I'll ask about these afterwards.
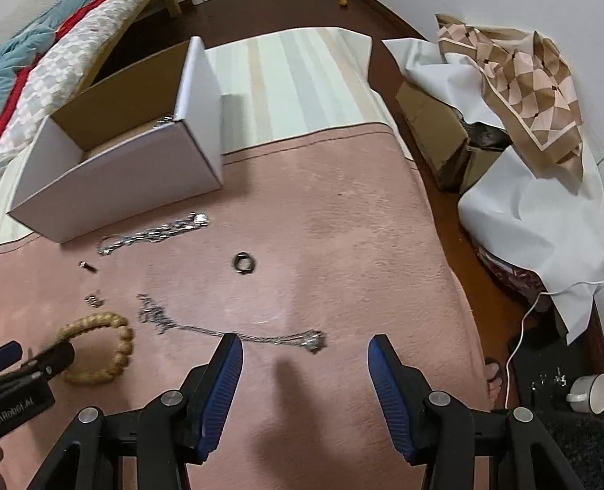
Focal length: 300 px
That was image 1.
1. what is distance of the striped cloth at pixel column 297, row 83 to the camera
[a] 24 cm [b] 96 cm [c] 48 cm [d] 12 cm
a
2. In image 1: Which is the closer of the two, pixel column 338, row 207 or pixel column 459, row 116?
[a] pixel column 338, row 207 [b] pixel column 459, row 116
a
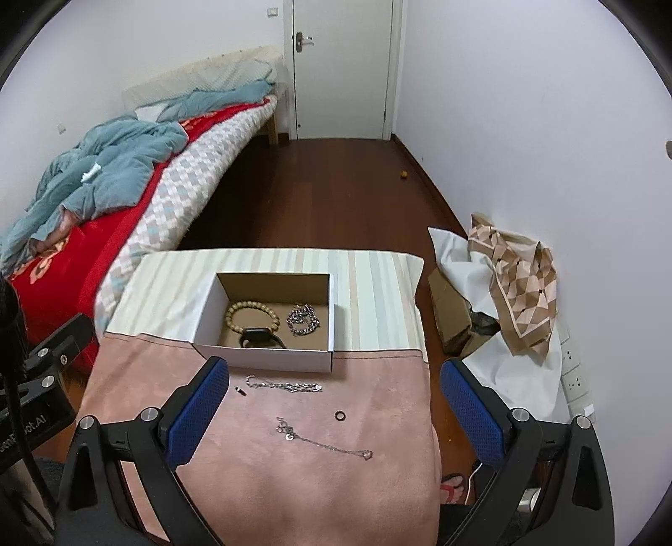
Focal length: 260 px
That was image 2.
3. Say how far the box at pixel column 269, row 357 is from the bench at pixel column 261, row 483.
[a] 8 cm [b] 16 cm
b
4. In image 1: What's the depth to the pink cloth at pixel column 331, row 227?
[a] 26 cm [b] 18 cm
b
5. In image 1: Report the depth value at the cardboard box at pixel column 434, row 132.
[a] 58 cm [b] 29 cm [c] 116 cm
a
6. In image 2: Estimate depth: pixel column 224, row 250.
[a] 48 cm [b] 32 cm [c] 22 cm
a
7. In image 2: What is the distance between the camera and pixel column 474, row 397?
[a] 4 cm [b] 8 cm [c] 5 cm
b
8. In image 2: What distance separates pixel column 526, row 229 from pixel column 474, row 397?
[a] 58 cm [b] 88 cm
b
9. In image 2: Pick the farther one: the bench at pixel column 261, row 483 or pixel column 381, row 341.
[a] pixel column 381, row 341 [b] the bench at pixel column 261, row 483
a
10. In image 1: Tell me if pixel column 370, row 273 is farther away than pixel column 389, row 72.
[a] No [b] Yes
a
